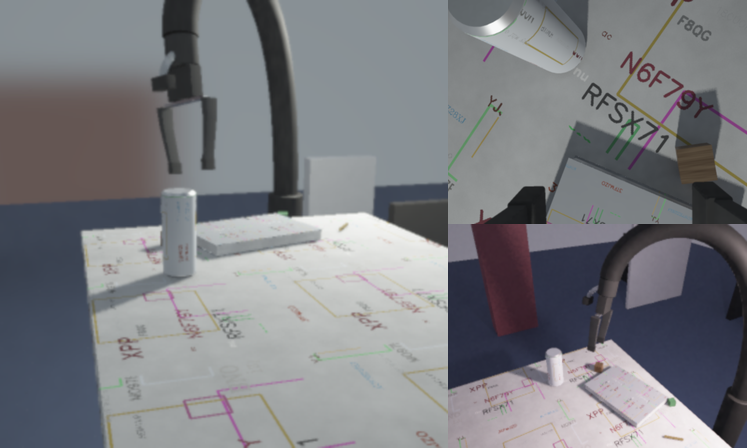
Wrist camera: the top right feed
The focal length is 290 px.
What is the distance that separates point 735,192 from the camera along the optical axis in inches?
10.11

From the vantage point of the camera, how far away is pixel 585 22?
29.5 centimetres

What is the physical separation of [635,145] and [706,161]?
69 millimetres

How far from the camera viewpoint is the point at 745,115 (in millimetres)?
257

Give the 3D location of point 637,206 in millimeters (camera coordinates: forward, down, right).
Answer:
(255, 83, 35)

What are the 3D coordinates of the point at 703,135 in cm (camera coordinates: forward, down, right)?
(26.5, 2.2, 9.7)

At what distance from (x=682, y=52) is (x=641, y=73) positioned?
43mm

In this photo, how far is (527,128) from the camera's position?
304 millimetres

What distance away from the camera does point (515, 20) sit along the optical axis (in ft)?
0.55

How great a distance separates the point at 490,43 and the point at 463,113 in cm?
15.9

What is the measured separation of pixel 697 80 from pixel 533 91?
163 mm

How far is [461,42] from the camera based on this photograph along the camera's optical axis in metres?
0.33

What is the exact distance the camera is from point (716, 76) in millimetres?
265

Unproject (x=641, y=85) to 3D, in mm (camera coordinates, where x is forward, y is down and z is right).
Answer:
(280, -25, 42)

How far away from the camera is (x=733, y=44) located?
262 mm

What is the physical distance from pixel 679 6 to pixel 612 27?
6.6 centimetres

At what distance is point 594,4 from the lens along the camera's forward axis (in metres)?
0.29

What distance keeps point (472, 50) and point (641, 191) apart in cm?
22.9
